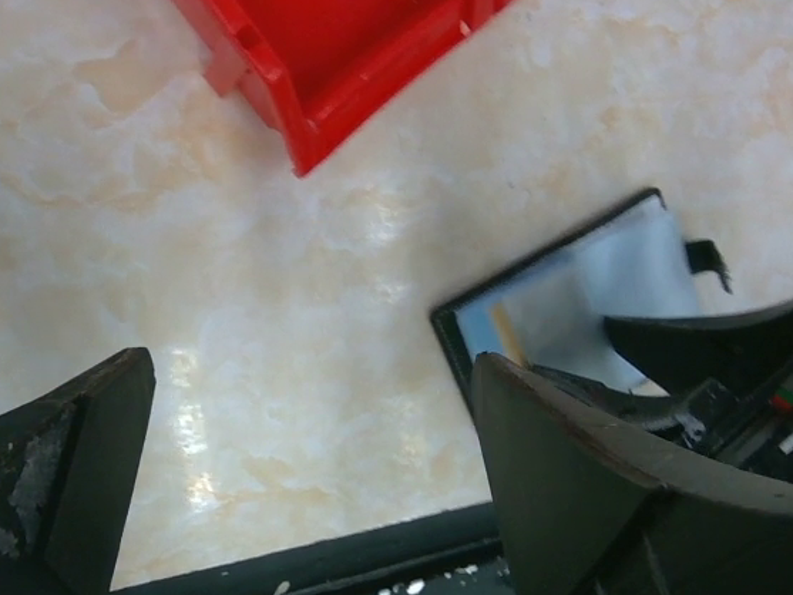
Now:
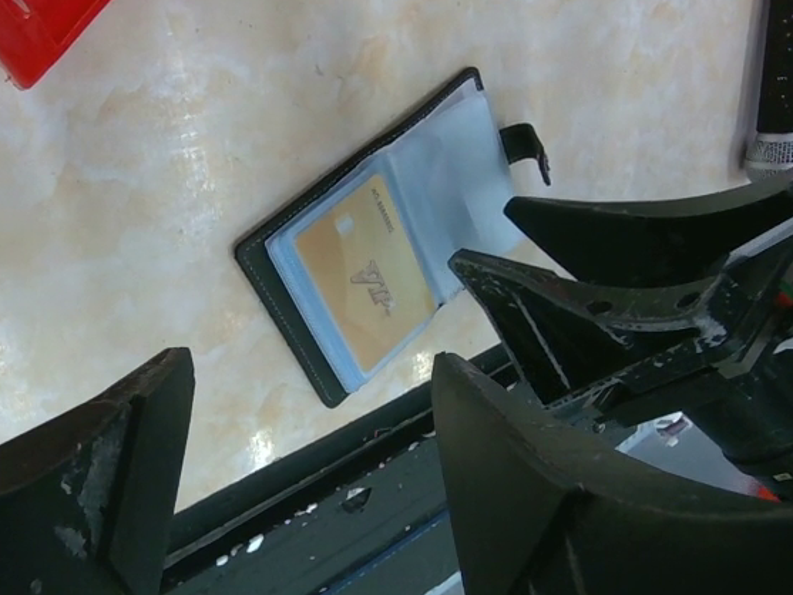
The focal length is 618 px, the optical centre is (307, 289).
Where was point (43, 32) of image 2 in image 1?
[320, 143]
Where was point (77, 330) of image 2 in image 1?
[302, 358]
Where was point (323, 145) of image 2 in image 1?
[510, 243]
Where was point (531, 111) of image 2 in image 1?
[715, 230]
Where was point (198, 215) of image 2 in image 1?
[403, 285]
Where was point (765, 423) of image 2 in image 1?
moved
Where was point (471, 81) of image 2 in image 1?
[654, 200]
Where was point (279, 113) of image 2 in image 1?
[475, 214]
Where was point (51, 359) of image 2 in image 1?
[281, 376]
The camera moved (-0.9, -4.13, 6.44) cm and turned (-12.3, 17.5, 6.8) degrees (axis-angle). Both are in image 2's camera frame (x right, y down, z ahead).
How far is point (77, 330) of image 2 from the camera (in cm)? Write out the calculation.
Same point in image 1: (302, 358)
Lens distortion: small
Corrected for the turn = (302, 358) rotated by (12.3, -17.5, -6.8) degrees = (107, 236)
Shift in y = 236 - 330 = -94 px
Pixels from centre = 236 - 289 = -53 px
Depth = (focal length · move down - pixels from centre · move ahead) / shift = (618 · (-4.13) - (-53) · 6.44) / (-94) = (-2552.34 - (-341.32)) / (-94) = -2211.02 / (-94) = 23.5 cm
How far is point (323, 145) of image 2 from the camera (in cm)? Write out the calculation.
Same point in image 1: (510, 243)
Lens distortion: small
Corrected for the turn = (510, 243) rotated by (12.3, -17.5, -6.8) degrees = (304, 98)
Shift in y = 98 - 145 = -47 px
Pixels from centre = 98 - 289 = -191 px
Depth = (focal length · move down - pixels from centre · move ahead) / shift = (618 · (-4.13) - (-191) · 6.44) / (-47) = (-2552.34 - (-1230.04)) / (-47) = -1322.3 / (-47) = 28.1 cm
